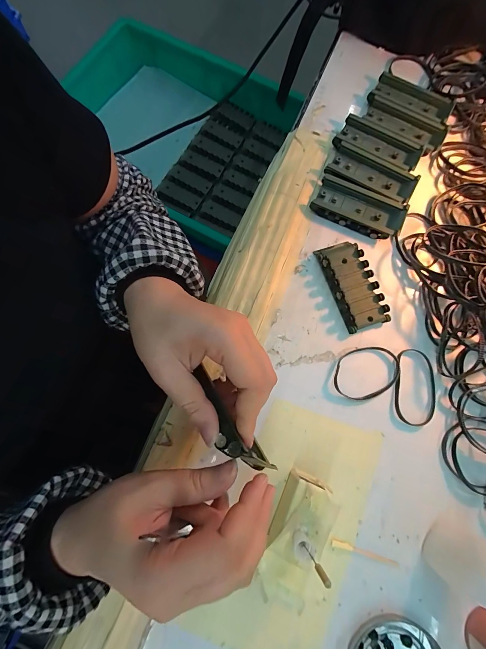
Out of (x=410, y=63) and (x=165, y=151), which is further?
(x=165, y=151)

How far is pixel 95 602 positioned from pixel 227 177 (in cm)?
64.0

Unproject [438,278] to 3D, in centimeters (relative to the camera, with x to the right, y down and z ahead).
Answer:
(19.9, -4.6, 29.0)

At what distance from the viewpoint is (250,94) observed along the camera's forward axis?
1.953ft

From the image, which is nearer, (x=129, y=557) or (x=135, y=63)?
(x=129, y=557)

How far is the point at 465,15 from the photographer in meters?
0.390

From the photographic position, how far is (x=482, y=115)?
13.98 inches

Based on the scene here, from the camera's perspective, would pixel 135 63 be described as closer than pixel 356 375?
No

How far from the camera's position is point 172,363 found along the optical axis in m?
0.188

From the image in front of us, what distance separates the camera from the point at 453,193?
328mm

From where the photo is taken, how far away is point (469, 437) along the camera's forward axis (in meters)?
0.263

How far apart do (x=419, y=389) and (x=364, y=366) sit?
0.057 metres

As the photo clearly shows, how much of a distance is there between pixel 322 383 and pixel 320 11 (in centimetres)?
49.9

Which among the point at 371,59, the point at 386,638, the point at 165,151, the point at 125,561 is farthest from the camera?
the point at 165,151

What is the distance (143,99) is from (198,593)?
0.895 meters

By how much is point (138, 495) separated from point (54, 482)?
84 mm

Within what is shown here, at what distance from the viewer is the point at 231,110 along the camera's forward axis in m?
0.625

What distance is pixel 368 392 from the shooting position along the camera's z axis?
275 millimetres

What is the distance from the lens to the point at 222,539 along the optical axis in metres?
0.152

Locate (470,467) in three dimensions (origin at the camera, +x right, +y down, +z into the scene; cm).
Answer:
(21.0, 13.2, 26.2)

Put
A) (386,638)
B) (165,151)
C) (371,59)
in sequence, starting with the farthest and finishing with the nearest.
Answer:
(165,151)
(371,59)
(386,638)

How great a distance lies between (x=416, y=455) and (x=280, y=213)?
0.275 meters

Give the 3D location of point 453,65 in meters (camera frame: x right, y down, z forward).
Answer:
(0.273, -0.334, 0.369)
